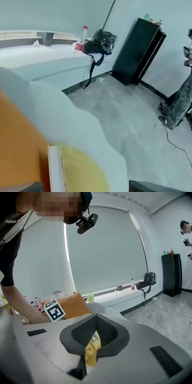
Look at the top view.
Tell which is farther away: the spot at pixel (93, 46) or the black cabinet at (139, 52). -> The black cabinet at (139, 52).
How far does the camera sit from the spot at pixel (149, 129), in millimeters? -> Around 1216 mm.
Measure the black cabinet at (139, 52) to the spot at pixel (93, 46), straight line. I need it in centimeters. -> Around 92.3 cm.
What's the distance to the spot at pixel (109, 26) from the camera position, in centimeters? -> Around 151.1 cm.
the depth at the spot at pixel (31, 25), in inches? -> Around 25.1 in.
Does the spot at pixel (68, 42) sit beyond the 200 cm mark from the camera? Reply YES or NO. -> NO.
